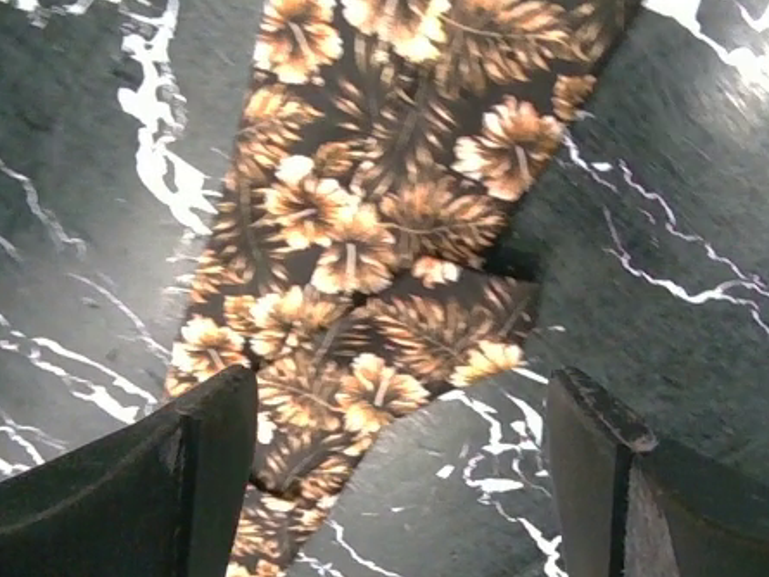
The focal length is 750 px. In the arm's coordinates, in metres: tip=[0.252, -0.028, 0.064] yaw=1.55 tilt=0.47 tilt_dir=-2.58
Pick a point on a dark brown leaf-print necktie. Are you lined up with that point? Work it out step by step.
Dark brown leaf-print necktie: pixel (448, 14)
Going straight down, the gripper lands at: (450, 286)
Gap right in the image ≈ -0.002 m
Gap up in the image ≈ 0.063 m
Image right, in the arm's axes = (cos(yaw), sin(yaw)) = (cos(1.55), sin(1.55)) = (0.021, 1.000)
Image up, in the arm's axes = (-sin(yaw), cos(yaw)) = (-1.000, 0.021)
Move = gap right · image right + gap up · image up = -0.002 · (0.021, 1.000) + 0.063 · (-1.000, 0.021) = (-0.063, -0.001) m
New position = tip + move = (0.252, -0.028) + (-0.063, -0.001) = (0.189, -0.029) m
Distance to move = √((-0.063)² + (-0.001)²) = 0.063 m
Lined up (within 0.02 m)? 0.063 ≥ 0.02, so no
